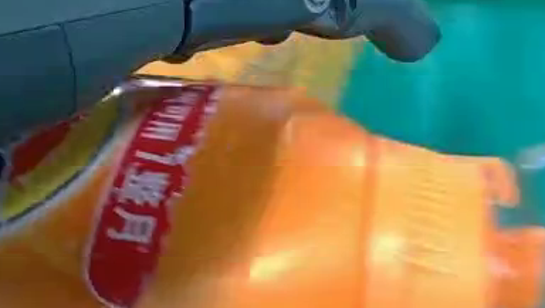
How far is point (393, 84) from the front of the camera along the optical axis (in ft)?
0.761

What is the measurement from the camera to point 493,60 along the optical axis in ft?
0.774

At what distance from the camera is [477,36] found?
0.812ft

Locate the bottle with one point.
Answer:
(284,270)

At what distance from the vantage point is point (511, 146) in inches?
7.97

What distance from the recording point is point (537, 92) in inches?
8.67
